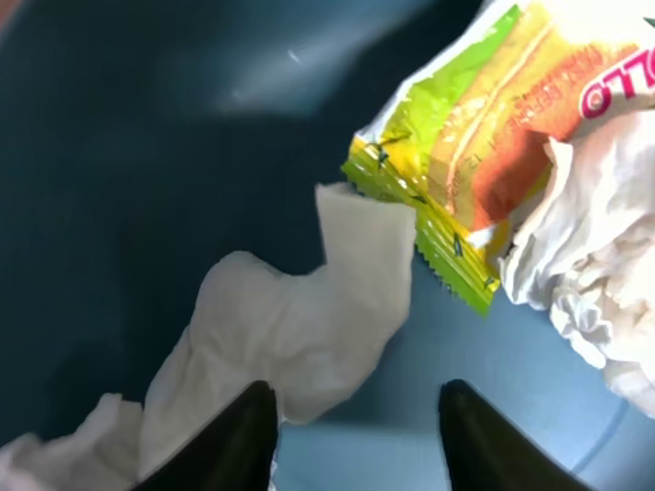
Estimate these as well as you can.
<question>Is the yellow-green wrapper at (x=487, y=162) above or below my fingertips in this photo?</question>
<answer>The yellow-green wrapper at (x=487, y=162) appears above the fingertips in the photo.</answer>
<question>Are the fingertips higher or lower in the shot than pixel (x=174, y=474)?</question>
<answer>In the shot, the fingertips appear higher than pixel (x=174, y=474).</answer>
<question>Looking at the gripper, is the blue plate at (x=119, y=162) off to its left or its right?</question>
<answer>Hmm, left.</answer>
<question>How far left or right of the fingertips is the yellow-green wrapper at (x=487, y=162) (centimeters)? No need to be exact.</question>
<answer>3cm right, roughly.</answer>
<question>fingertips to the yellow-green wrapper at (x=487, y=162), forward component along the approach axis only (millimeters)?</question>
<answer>About 24mm, forward only.</answer>
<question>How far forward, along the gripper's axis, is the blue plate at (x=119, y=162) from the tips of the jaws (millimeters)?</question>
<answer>Roughly 32mm.</answer>
